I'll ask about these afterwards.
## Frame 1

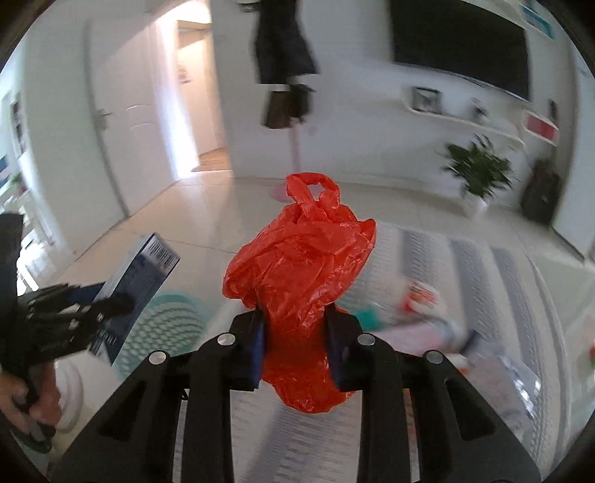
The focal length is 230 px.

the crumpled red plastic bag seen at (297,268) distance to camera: 101 millimetres
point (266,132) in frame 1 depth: 1602 millimetres
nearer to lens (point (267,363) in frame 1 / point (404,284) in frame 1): point (267,363) in frame 1
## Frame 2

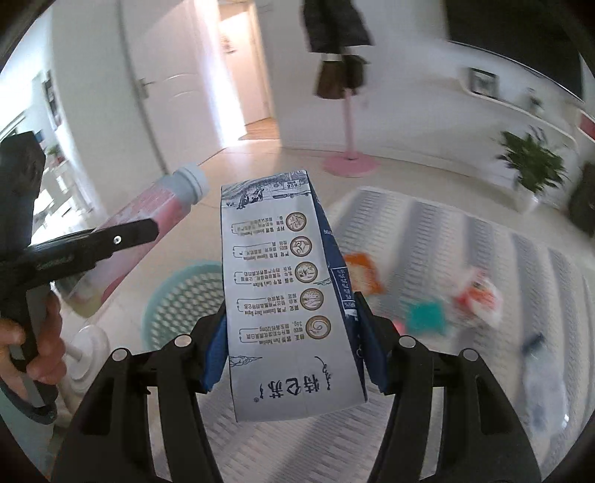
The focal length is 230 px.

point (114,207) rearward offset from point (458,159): 208 millimetres
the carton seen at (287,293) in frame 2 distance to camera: 102 millimetres
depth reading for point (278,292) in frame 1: 98 millimetres
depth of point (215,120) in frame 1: 2949 millimetres
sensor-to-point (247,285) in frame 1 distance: 110 millimetres
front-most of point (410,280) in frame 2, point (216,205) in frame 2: point (410,280) in frame 2
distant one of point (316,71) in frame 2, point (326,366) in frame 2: point (316,71) in frame 2
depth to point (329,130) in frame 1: 1470 millimetres
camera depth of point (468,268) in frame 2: 295 millimetres
